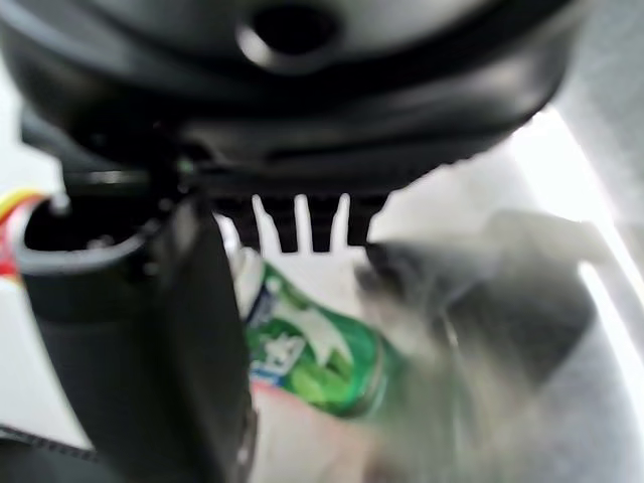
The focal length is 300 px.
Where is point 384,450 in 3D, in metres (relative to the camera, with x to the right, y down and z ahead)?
(0.028, 0.087, 0.133)

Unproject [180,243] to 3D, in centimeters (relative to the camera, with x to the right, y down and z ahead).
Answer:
(-3.0, -0.2, 6.5)

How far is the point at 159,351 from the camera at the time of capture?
0.07m

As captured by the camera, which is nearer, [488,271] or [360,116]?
[360,116]

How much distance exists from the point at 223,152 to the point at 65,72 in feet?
0.09

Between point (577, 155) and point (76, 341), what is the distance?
16.7 cm

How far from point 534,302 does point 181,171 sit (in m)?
0.12

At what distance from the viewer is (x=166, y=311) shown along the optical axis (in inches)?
2.51

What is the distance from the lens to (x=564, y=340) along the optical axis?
10.4 centimetres

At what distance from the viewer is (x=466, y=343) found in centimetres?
12.5

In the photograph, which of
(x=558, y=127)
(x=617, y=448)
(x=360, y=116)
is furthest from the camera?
(x=558, y=127)

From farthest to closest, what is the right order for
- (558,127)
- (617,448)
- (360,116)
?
1. (558,127)
2. (617,448)
3. (360,116)

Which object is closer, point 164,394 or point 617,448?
point 164,394

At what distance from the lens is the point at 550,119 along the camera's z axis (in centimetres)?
12.8

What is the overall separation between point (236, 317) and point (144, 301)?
0.03 m

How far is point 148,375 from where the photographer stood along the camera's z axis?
0.216ft

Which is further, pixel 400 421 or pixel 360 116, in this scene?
pixel 400 421

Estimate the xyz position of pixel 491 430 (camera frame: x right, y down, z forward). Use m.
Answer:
(0.062, 0.065, 0.111)

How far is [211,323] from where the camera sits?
0.08 m

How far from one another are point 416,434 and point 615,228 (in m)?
0.11

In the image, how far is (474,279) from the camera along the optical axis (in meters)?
0.13

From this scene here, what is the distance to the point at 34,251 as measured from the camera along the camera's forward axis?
2.28 inches
